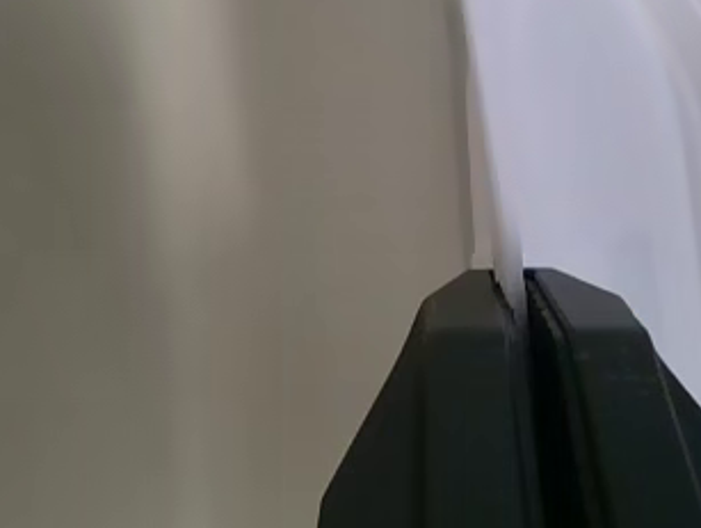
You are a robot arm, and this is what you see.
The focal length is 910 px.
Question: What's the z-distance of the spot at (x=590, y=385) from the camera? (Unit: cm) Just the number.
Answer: 6.9

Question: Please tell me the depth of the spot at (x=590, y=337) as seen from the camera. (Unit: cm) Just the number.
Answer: 7.4

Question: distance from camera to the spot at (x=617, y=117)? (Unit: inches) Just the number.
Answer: 6.2

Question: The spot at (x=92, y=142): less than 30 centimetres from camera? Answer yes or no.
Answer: yes

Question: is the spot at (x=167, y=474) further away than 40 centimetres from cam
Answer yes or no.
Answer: no

